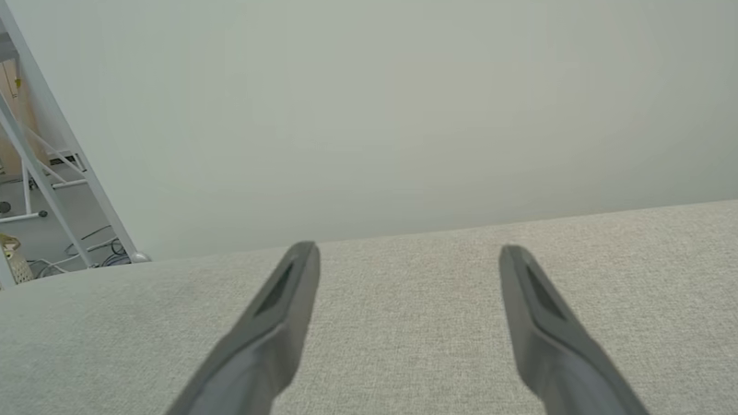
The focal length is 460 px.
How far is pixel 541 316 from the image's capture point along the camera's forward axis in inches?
3.31

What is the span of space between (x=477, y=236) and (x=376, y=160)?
0.905ft

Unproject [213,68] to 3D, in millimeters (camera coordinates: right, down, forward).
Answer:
(-229, -204, 678)

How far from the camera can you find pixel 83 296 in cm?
51.9

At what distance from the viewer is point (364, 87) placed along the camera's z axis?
0.636 metres

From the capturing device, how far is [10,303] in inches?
22.28

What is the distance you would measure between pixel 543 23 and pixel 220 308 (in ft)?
1.606

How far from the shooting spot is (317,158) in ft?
2.326

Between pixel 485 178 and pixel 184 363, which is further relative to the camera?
pixel 485 178

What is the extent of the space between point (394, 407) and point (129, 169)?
2.370ft

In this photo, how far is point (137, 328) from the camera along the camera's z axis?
419 mm

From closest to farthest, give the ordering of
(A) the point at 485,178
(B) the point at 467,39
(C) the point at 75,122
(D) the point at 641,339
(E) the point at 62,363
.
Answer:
1. (D) the point at 641,339
2. (E) the point at 62,363
3. (B) the point at 467,39
4. (A) the point at 485,178
5. (C) the point at 75,122

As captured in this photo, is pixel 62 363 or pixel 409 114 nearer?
pixel 62 363

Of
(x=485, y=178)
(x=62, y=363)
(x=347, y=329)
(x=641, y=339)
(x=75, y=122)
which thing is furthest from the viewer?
(x=75, y=122)

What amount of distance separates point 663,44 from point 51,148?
137.27 inches

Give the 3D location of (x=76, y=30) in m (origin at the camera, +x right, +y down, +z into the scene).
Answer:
(-0.447, -0.269, 0.701)

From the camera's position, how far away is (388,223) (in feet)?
2.410

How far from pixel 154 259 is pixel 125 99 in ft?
1.084

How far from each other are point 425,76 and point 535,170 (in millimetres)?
206

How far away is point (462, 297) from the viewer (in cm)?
35.2

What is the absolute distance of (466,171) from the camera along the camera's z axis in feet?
2.163

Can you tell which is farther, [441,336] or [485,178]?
[485,178]

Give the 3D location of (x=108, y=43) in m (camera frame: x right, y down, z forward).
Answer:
(-0.396, -0.249, 0.700)
